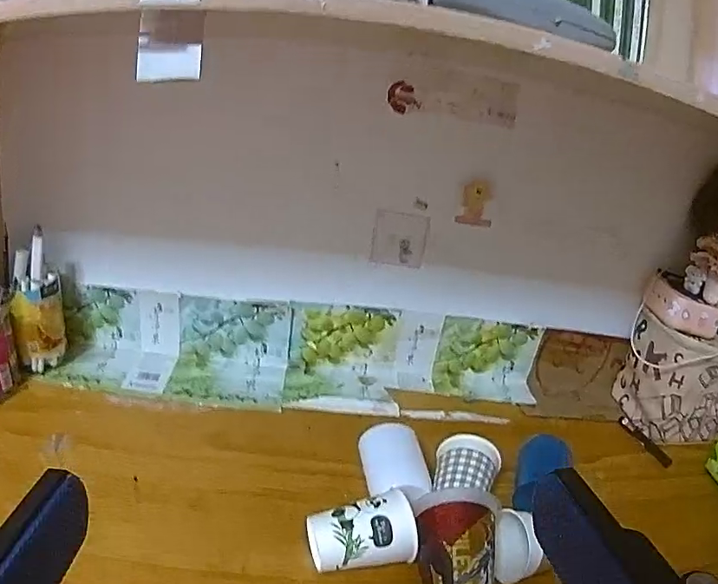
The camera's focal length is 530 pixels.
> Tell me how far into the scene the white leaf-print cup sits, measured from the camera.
It's roughly 40.9cm from the lens.
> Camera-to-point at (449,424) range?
About 66.4cm.
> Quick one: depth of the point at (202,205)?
Roughly 64.0cm.
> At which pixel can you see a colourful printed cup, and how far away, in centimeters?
(458,565), 37.6cm
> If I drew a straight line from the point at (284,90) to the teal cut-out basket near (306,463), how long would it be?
I don't see the teal cut-out basket anywhere in the frame.
